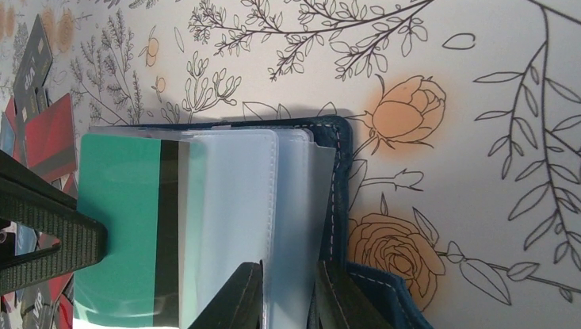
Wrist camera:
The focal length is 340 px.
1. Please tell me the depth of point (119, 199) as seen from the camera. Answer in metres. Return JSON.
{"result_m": 0.135}
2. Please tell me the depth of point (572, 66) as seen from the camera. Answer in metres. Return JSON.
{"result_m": 0.067}
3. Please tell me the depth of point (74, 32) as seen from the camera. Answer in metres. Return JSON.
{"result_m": 0.221}
